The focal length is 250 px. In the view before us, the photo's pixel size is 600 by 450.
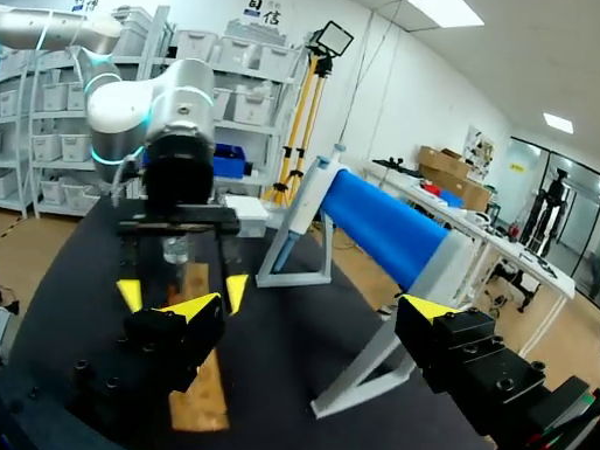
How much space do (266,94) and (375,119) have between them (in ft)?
5.335

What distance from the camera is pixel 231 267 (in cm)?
23.5

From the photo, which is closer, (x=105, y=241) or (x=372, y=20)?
(x=105, y=241)

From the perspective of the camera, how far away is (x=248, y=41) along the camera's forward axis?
1.411 m

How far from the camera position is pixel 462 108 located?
2.991 meters

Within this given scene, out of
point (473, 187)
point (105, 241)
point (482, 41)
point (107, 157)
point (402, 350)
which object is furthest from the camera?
point (473, 187)

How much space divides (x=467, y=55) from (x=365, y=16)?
1.450m

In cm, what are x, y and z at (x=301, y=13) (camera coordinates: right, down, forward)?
(-1.4, -209.9, 178.8)

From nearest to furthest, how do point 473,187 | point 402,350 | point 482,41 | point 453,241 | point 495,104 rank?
1. point 453,241
2. point 402,350
3. point 482,41
4. point 473,187
5. point 495,104

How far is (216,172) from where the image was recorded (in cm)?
174.2

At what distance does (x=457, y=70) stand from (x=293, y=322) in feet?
13.553

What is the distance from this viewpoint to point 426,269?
191 millimetres

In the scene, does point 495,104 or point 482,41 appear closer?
point 482,41

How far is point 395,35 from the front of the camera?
217.3cm

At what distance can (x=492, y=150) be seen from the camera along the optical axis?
3.607m

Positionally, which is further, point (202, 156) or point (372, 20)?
point (372, 20)

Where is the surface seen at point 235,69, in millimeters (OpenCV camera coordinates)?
(-477, -1094, 1459)

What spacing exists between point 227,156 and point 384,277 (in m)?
1.741

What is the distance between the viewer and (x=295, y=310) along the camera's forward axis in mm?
444

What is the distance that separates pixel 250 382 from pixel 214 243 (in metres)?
0.371

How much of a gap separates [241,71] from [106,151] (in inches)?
61.70

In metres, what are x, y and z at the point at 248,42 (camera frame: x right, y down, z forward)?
(-0.401, -1.321, 1.414)

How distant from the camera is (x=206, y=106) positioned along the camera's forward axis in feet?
0.934
